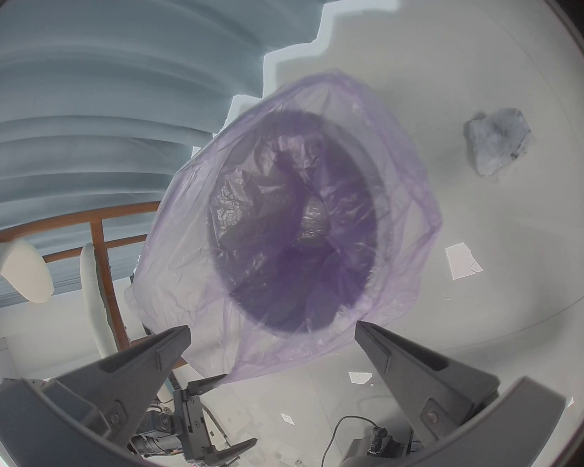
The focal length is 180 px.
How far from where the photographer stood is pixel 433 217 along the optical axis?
0.270m

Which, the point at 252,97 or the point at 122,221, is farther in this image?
the point at 122,221

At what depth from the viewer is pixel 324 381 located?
43.2 cm

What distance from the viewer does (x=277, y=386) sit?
552 mm

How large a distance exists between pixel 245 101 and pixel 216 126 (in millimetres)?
123

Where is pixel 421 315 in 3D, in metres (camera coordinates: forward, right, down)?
(0.290, 0.250, 0.152)

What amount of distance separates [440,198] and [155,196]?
982 mm

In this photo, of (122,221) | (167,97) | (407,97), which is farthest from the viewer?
(122,221)

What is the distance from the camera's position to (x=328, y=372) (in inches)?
16.65

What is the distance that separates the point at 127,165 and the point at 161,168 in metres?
0.129

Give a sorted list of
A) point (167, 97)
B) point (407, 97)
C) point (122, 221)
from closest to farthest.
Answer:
point (407, 97) → point (167, 97) → point (122, 221)

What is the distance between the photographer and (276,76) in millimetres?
383

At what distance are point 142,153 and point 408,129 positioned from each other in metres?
0.734

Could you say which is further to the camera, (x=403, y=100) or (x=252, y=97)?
(x=252, y=97)

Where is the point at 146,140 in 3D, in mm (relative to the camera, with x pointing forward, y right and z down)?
(452, -473, -315)

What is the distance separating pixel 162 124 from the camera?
15.09 inches

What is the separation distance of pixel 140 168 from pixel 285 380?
90.3 cm

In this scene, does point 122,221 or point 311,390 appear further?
point 122,221

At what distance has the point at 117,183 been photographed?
473 mm

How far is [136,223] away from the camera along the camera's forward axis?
0.803 metres

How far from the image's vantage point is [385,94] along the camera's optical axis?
269 mm

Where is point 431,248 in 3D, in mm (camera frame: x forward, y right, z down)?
(275, 244, 25)

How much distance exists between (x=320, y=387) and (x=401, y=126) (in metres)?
0.679
